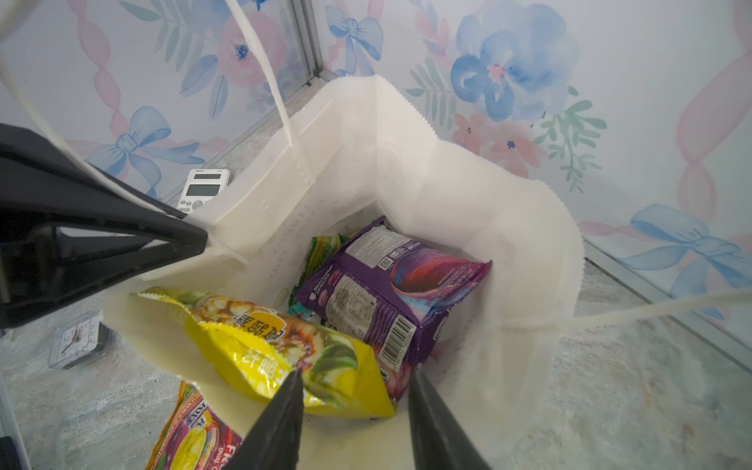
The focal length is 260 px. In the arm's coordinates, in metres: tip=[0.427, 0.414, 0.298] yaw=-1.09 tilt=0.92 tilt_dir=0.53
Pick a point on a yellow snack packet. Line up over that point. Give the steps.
Yellow snack packet: at (257, 343)
Going straight down, the gripper lands at: (358, 382)
Gap right in the image ≈ -0.050 m
Gap up in the image ≈ 0.016 m
Image right, in the arm's axes = (cos(yaw), sin(yaw)) = (cos(-1.09), sin(-1.09)) = (0.462, -0.887)
Image up, in the arm's axes = (-sin(yaw), cos(yaw)) = (0.887, 0.462)
Move = gap right × image right + gap up × image up = -0.050 × (0.462, -0.887) + 0.016 × (0.887, 0.462) = (-0.009, 0.052) m
New position = tip + move = (0.427, 0.414) + (-0.009, 0.052) = (0.418, 0.466) m
Length of the move = √((-0.009)² + 0.052²) = 0.053 m
Lined up already (within 0.02 m)? 0.053 ≥ 0.02, so no
